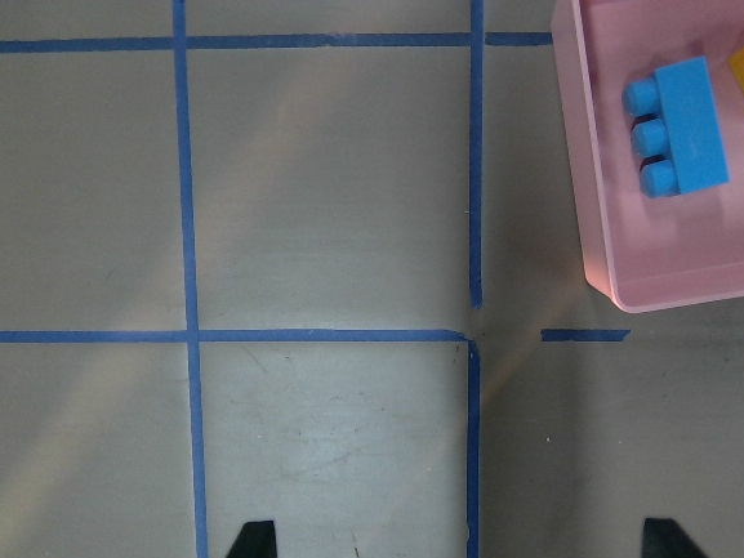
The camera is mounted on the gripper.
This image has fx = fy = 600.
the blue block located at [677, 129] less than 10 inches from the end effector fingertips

no

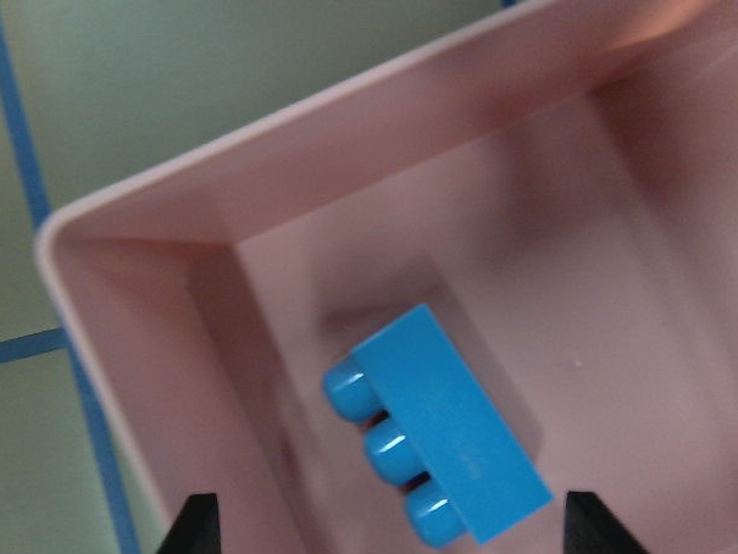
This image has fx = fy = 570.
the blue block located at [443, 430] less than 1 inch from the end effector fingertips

no

